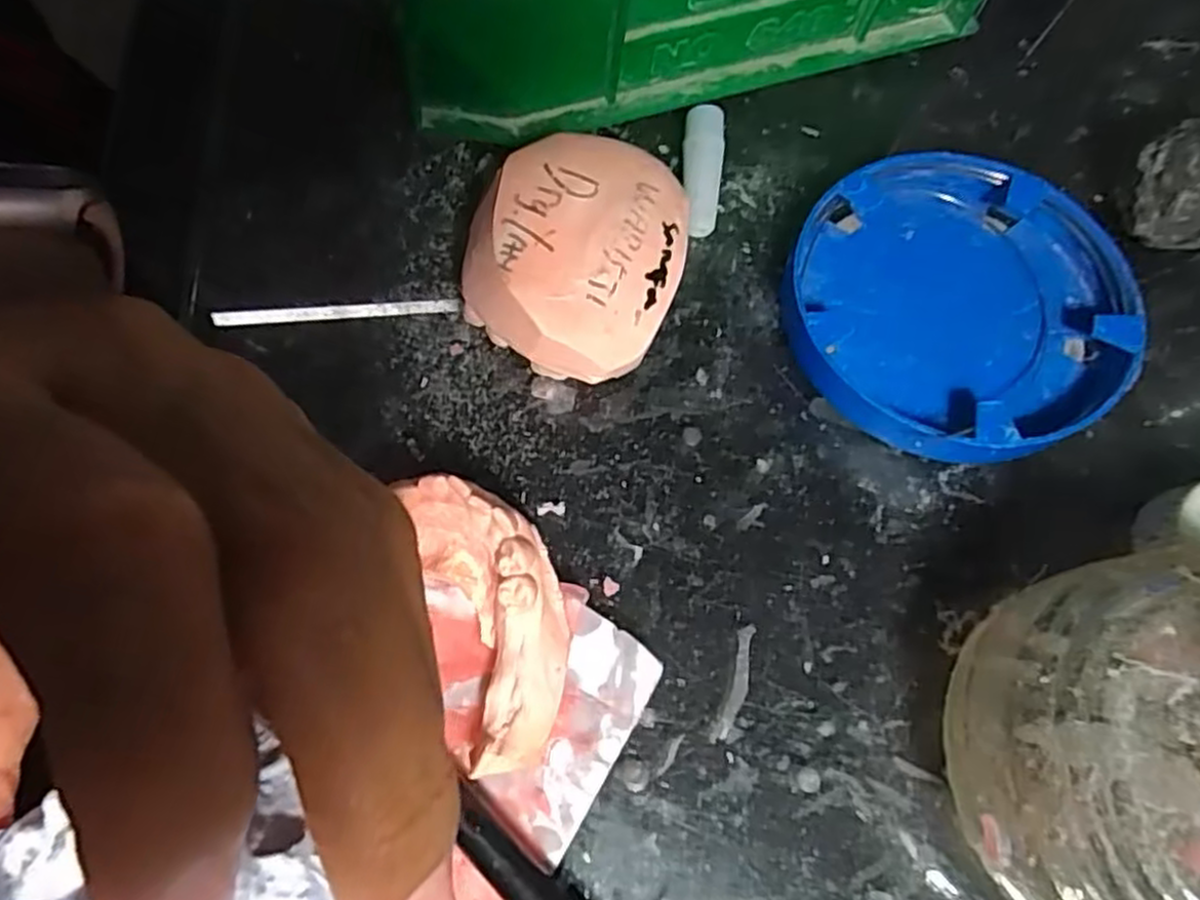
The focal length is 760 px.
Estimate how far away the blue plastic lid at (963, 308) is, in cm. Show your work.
Edges: (780, 315), (1147, 315)
Real size ≈ 9.1 cm
Size in the image = 1147 - 780 = 367 px
Depth = focal length · real size / size in the image = 760 · 9.1 / 367 = 18.8 cm
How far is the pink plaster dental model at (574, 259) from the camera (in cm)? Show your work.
Edges: (577, 133), (578, 382)
Real size ≈ 6.1 cm
Size in the image = √((578 - 577)² + (382 - 133)²) = 249 px
Depth = focal length · real size / size in the image = 760 · 6.1 / 249 = 18.6 cm
